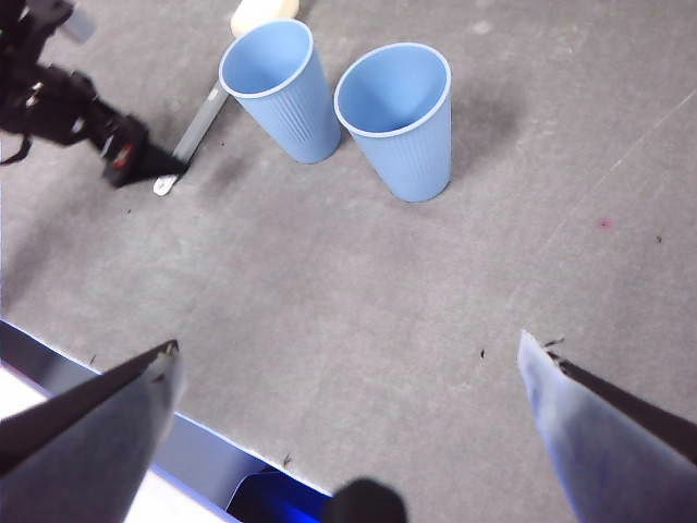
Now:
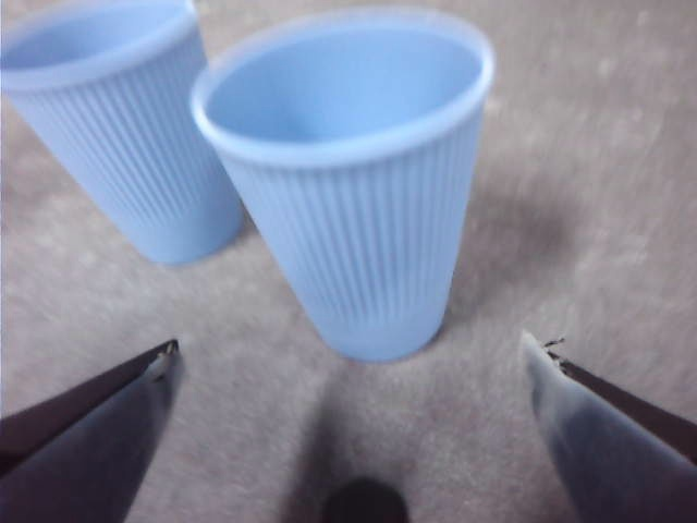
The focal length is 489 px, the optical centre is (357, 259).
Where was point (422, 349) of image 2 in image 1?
[439, 193]
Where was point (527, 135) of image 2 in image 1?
[504, 52]
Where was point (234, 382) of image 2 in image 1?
[356, 217]
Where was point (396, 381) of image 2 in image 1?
[429, 208]
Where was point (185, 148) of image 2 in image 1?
[317, 109]
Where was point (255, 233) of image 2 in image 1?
[350, 140]
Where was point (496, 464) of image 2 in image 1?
[469, 236]
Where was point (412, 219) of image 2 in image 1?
[423, 148]
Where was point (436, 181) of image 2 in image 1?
[430, 135]
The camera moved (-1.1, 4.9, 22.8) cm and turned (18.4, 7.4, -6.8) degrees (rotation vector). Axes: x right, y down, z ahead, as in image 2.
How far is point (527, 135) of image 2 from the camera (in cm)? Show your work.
Match in image 1: (504, 52)
Lens distortion: small
Corrected for the turn = (504, 52) rotated by (-18.4, -7.4, 6.8) degrees = (441, 236)
Shift in y = 236 - 135 = 101 px
Pixels from centre = 236 - 259 = -23 px
Depth = (focal length * move down - pixels from centre * move ahead) / shift = (489 * 4.9 - (-23) * 22.8) / 101 = (2396.1 - (-524.4)) / 101 = 2920.5 / 101 = 28.9 cm
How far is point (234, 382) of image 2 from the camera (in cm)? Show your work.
Match in image 1: (356, 217)
Lens distortion: small
Corrected for the turn = (356, 217) rotated by (-18.4, -7.4, 6.8) degrees = (287, 373)
Shift in x = 287 - 234 = 53 px
Pixels from centre = 287 - 357 = -70 px
Depth = (focal length * move right - pixels from centre * move ahead) / shift = (489 * (-1.1) - (-70) * 22.8) / 53 = (-537.9 - (-1596)) / 53 = 1058.1 / 53 = 20.0 cm
